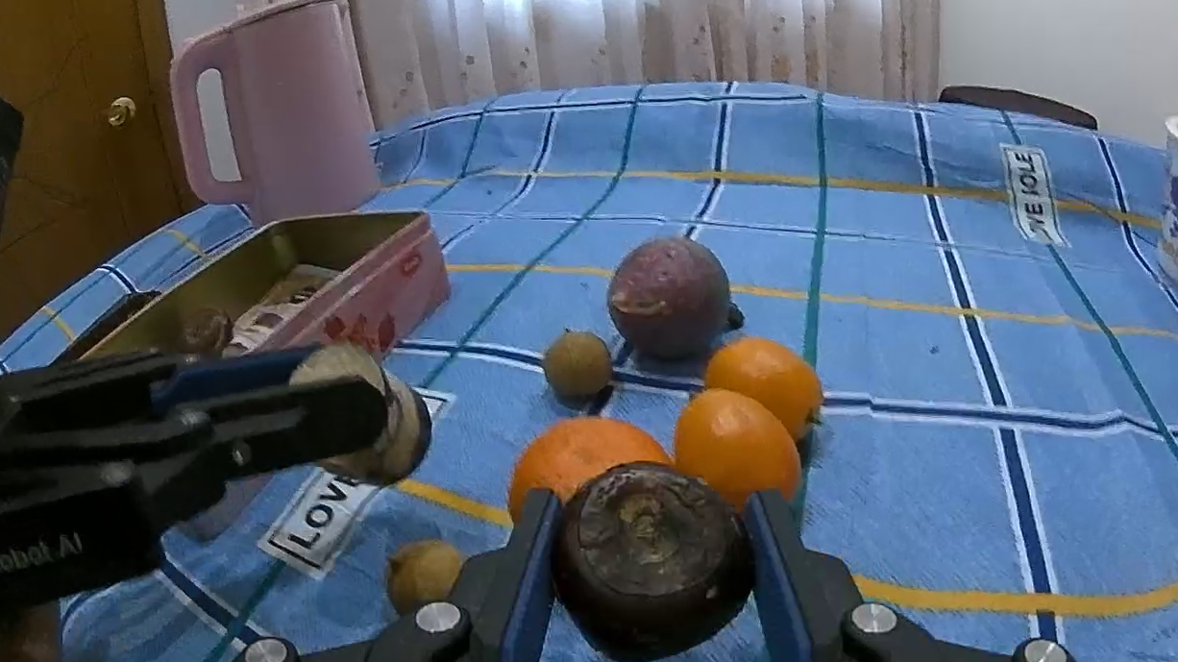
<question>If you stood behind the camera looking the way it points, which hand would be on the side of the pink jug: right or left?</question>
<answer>left</answer>
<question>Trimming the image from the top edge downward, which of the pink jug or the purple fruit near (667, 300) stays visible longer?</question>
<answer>the purple fruit</answer>
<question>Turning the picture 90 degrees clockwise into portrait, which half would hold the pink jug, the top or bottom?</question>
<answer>top</answer>
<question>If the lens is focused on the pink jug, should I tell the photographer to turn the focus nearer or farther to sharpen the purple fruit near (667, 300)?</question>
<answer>nearer</answer>
